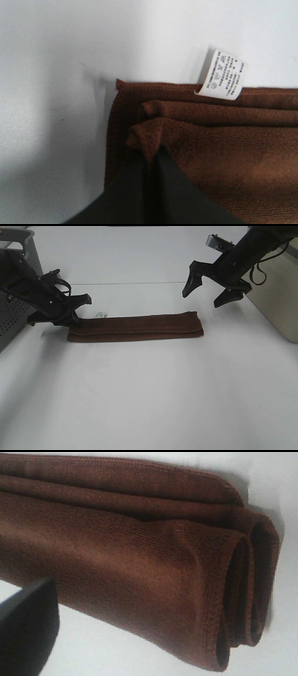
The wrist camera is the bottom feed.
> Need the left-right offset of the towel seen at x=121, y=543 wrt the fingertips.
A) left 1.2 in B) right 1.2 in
A
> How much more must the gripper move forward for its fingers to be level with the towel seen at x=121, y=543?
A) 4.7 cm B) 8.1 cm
B
